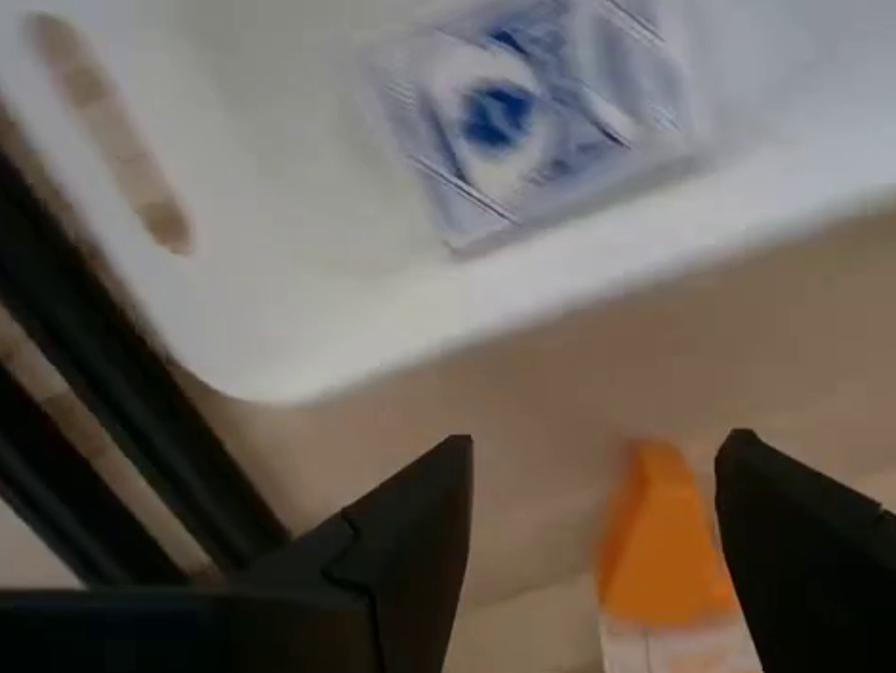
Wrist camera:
**Question:** Treating the picture as a map oriented with south at the top, which is further south: the picture card seen at (542, 96) or the orange wedge seen at (662, 561)?
[a] the picture card [b] the orange wedge
**Answer:** [a] the picture card

**Question:** Would a gripper nudging the orange wedge seen at (662, 561) straight to the image's vertical midline push it right or left?
[a] left [b] right
**Answer:** [a] left

